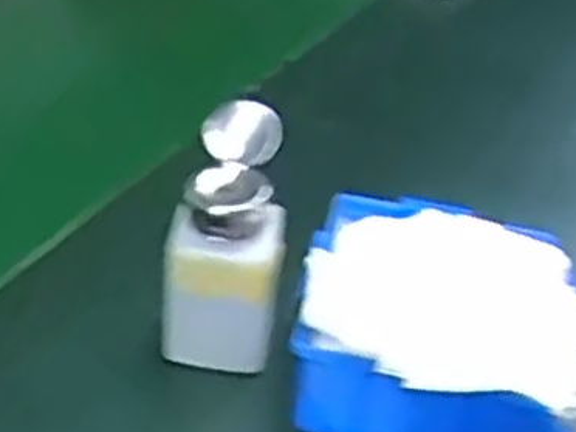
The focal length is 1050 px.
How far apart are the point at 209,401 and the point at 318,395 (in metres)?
0.060

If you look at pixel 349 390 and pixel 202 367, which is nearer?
pixel 349 390

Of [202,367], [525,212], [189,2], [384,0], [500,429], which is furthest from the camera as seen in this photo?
[189,2]

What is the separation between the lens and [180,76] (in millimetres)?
1053

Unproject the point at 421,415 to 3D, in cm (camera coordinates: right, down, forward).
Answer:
(6.1, 9.1, 47.9)

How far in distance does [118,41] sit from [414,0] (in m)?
0.338

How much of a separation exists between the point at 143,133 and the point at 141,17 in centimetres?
13.9

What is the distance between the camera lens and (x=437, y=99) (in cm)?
82.1

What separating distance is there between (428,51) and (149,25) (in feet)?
1.058

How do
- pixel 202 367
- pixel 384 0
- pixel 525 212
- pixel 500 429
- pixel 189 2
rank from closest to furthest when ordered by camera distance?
1. pixel 500 429
2. pixel 202 367
3. pixel 525 212
4. pixel 384 0
5. pixel 189 2

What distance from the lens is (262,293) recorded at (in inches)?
19.96

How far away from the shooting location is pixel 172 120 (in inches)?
42.94

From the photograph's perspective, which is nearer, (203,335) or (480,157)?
(203,335)

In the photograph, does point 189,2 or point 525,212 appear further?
point 189,2

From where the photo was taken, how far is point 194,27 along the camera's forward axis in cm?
101.3

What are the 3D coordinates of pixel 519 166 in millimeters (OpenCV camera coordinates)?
(165, -35, 765)

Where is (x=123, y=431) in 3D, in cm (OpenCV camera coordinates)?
(-8.1, 10.5, 50.6)

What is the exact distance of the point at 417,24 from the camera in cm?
85.2

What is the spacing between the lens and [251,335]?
1.777 feet

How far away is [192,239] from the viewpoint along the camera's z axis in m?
0.498

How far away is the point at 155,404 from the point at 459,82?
414 mm

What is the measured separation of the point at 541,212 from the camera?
71.8 cm

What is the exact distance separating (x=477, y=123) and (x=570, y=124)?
68 millimetres
